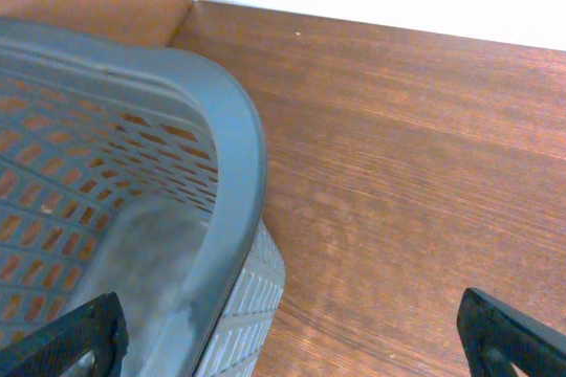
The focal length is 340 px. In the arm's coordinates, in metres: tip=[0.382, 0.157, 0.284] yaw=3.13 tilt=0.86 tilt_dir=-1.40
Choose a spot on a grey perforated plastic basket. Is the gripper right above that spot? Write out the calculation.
Grey perforated plastic basket: at (107, 127)
Where the gripper would land: (350, 323)
Offset right in the image ≈ -0.157 m
Offset up in the image ≈ 0.129 m
Image right, in the arm's axes = (cos(yaw), sin(yaw)) = (cos(3.13), sin(3.13)) = (-1.000, 0.012)
Image up, in the arm's axes = (-sin(yaw), cos(yaw)) = (-0.012, -1.000)
Move = offset right * image right + offset up * image up = -0.157 * (-1.000, 0.012) + 0.129 * (-0.012, -1.000) = (0.155, -0.131) m
Goal = tip + move = (0.382, 0.157) + (0.155, -0.131) = (0.537, 0.026) m
Length of the move = sqrt(0.155^2 + (-0.131)^2) = 0.203 m
Lined up (within 0.02 m)? 0.203 >= 0.02, so no
